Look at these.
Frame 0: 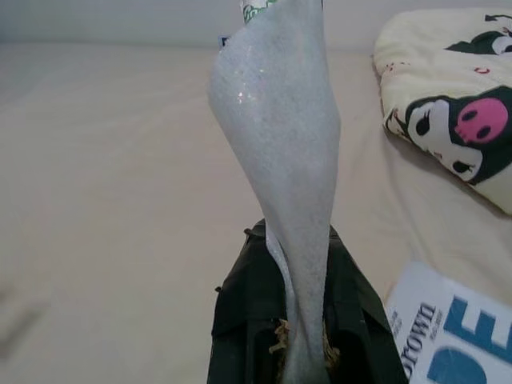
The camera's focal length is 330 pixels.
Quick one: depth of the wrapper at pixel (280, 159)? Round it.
6 centimeters
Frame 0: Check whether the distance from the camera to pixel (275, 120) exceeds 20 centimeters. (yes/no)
no
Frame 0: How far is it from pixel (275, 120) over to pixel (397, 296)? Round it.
19 centimeters
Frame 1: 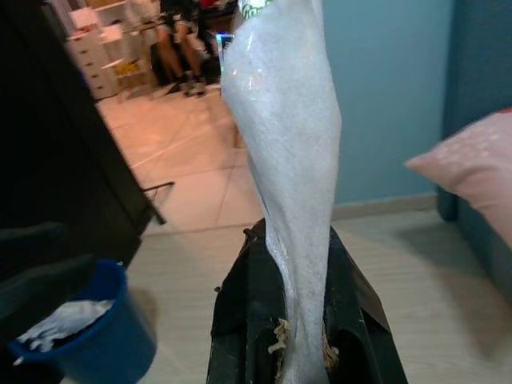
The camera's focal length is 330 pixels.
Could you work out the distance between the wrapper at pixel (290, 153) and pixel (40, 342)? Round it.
104 centimeters
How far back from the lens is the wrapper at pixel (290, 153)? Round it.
6 centimeters
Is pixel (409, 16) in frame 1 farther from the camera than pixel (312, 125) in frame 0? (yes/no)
yes
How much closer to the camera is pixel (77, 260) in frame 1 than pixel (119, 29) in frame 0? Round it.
75 centimeters
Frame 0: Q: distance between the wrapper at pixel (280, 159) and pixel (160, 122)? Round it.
50 centimeters
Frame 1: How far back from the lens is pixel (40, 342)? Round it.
84 centimeters
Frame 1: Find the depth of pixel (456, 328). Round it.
84 centimeters
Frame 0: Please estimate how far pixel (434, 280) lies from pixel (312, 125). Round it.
20 centimeters
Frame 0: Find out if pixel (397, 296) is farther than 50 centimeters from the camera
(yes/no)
no
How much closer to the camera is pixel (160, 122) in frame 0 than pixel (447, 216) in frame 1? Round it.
58 centimeters
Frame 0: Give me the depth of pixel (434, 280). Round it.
22 centimeters
